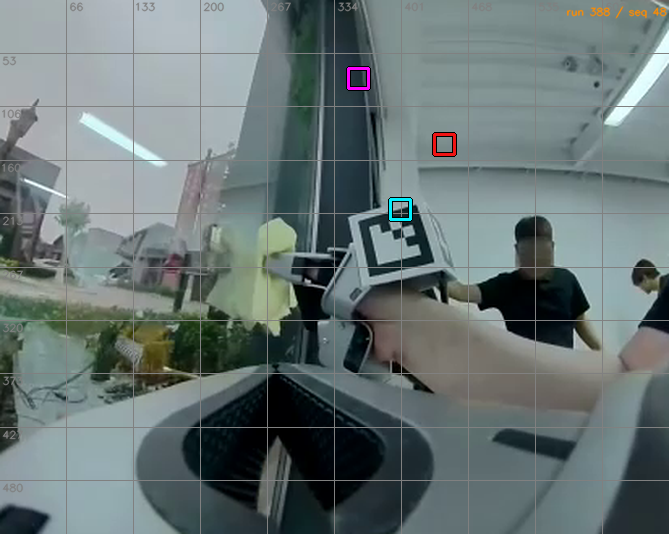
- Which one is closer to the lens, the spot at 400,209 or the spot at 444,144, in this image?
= spot at 400,209
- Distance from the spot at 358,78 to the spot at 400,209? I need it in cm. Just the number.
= 67.2
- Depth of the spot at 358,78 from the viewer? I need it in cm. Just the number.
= 63.7
